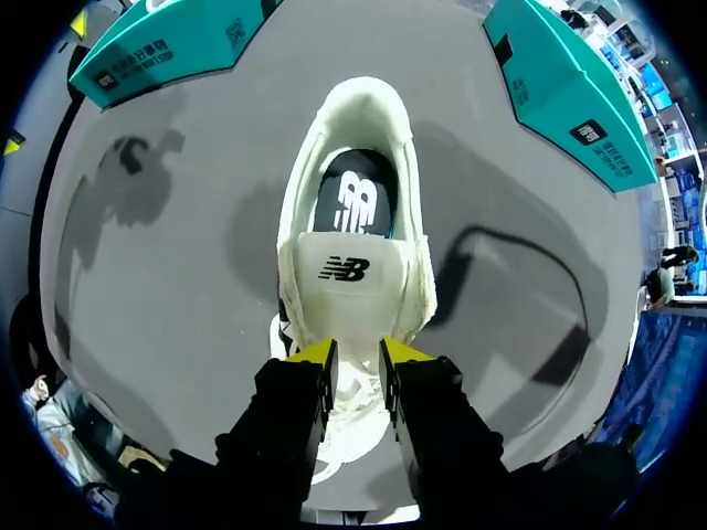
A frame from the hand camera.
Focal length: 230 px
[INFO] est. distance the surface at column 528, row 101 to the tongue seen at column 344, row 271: 331 mm.
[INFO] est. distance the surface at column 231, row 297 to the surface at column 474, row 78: 411 mm.
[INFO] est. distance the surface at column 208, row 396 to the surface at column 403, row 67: 459 mm.
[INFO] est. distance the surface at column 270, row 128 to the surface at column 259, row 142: 20 mm.
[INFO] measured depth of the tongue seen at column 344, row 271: 121 mm.
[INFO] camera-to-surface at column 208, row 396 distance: 189 mm.
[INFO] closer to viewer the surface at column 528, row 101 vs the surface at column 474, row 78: The surface at column 528, row 101.
